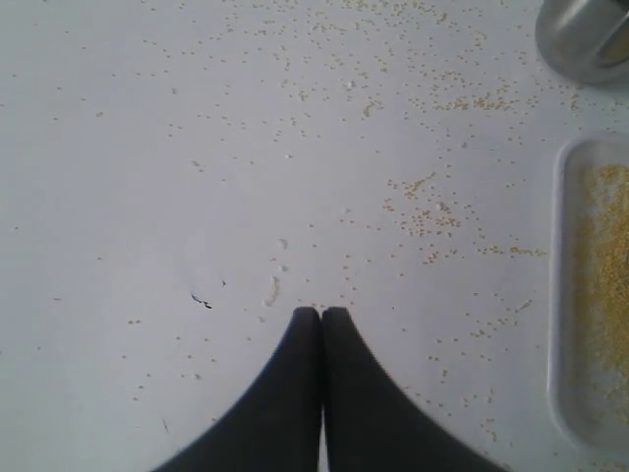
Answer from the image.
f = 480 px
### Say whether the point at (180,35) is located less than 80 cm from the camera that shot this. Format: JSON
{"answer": true}

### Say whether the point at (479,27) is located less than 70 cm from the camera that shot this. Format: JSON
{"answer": true}

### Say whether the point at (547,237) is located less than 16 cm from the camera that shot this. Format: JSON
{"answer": false}

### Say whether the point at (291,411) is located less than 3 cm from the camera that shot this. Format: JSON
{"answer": false}

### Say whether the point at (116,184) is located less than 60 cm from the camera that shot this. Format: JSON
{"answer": true}

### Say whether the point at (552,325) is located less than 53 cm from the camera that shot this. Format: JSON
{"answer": true}

